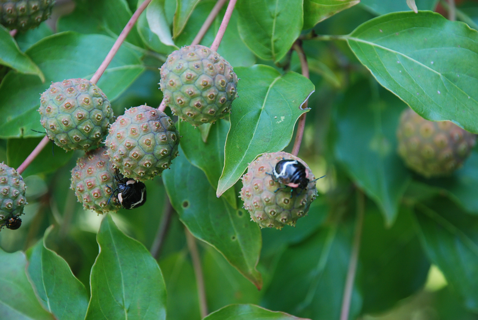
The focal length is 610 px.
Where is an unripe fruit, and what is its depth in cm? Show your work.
Location: (198, 84)
Edge pixels: (176, 51), (221, 118)
Apparent span = √((221 - 176)² + (118 - 51)²) = 81 px
Real span ≈ 1.7 cm
Distance = focal length · real span / apparent span = 610 · 1.7 / 81 = 12.8 cm
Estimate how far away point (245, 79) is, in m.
0.145
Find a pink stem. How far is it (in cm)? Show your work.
Location: (302, 116)
Edge pixels: (296, 155), (300, 43)
Apparent span = √((300 - 296)² + (155 - 43)²) = 112 px
Real span ≈ 2.8 cm
Distance = focal length · real span / apparent span = 610 · 2.8 / 112 = 15.2 cm
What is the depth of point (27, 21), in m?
0.158
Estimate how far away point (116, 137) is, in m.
0.135
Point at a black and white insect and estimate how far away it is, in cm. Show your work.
Location: (291, 174)
Edge pixels: (274, 169), (322, 177)
Apparent span = √((322 - 274)² + (177 - 169)²) = 49 px
Real span ≈ 1.0 cm
Distance = focal length · real span / apparent span = 610 · 1.0 / 49 = 12.4 cm
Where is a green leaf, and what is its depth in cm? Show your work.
Location: (372, 144)
Edge pixels: (359, 81), (389, 225)
Apparent span = √((389 - 359)² + (225 - 81)²) = 147 px
Real span ≈ 5.0 cm
Distance = focal length · real span / apparent span = 610 · 5.0 / 147 = 20.7 cm
